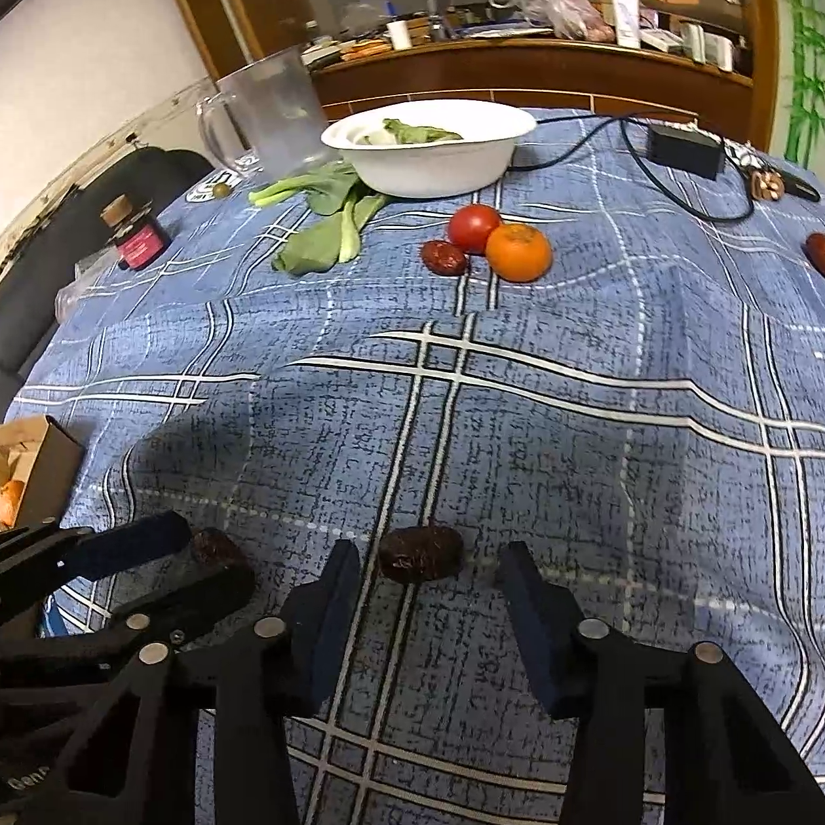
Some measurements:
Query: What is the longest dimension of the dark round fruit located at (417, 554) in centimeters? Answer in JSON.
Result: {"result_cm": 2.7}
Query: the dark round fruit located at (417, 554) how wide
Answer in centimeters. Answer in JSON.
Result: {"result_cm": 1.7}
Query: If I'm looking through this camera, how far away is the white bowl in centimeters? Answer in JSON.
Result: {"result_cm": 21.0}
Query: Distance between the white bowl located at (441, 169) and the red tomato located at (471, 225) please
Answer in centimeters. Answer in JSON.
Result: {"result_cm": 6.2}
